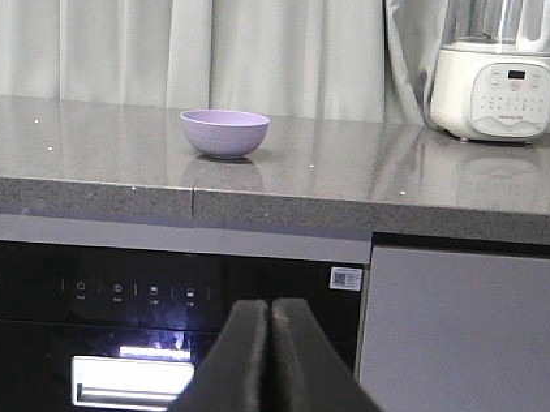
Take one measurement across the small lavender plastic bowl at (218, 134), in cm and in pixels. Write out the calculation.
True span: about 11.5 cm
Endpoints: (185, 134), (265, 134)
Span in pixels = 265 - 185 = 80 px
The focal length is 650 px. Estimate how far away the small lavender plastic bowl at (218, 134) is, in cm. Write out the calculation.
Depth = focal length * true span / span in pixels = 650 * 11.5 / 80 = 93.4 cm
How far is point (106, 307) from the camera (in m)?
0.860
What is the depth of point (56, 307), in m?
0.862
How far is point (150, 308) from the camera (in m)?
0.859
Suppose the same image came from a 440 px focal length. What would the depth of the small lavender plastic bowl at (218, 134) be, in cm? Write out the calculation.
Depth = focal length * true span / span in pixels = 440 * 11.5 / 80 = 63.2 cm
